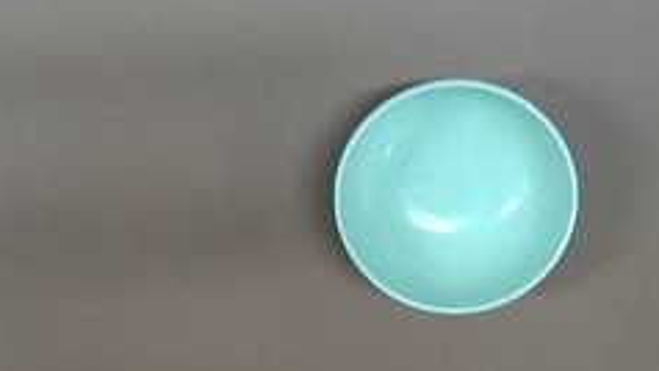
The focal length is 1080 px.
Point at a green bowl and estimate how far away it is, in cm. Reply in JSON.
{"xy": [452, 184], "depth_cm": 64.0}
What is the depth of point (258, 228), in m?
0.66
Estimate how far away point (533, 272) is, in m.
0.61
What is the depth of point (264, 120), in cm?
64.3
